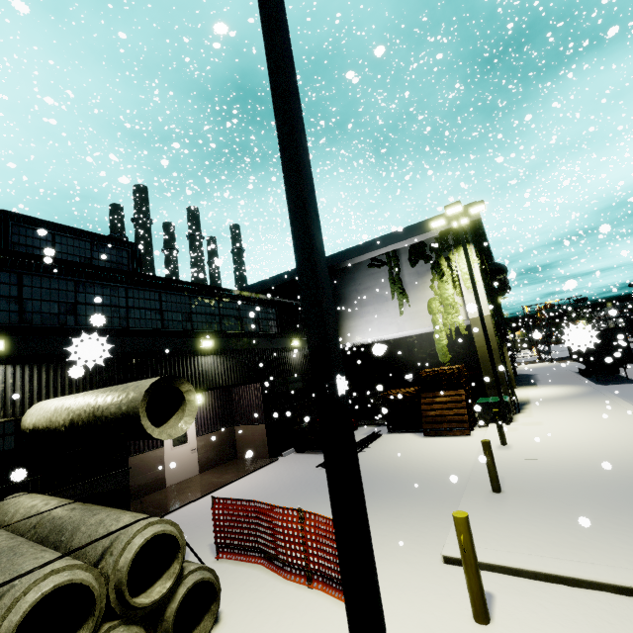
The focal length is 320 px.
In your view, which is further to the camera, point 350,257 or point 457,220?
point 350,257

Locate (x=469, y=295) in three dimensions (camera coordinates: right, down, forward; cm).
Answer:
(790, -110, 1636)

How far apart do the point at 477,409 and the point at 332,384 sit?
738 centimetres

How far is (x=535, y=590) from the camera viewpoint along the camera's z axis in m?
4.58

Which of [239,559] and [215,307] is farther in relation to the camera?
[215,307]

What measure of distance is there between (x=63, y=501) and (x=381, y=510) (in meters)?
6.76

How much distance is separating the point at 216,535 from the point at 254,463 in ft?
24.0

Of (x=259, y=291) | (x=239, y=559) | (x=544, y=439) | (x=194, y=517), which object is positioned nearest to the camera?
(x=239, y=559)

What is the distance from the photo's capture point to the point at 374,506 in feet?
26.4

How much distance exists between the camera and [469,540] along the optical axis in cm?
430

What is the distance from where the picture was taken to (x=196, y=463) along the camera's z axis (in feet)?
44.1

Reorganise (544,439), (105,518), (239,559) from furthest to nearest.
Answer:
(544,439), (239,559), (105,518)

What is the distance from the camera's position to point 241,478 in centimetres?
1216

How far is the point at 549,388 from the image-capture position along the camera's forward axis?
21438 millimetres

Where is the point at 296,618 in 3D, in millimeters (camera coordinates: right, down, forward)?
(-303, 4516, 4730)

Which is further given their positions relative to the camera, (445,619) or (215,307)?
(215,307)

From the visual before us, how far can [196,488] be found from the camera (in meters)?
11.6

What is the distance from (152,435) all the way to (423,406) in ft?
41.1

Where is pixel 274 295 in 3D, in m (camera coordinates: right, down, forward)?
(-3.20, -1.62, 24.09)

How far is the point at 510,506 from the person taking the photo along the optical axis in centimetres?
672

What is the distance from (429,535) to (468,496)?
175 centimetres

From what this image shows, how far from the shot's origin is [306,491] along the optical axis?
9836mm

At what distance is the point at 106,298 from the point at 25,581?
8315 millimetres
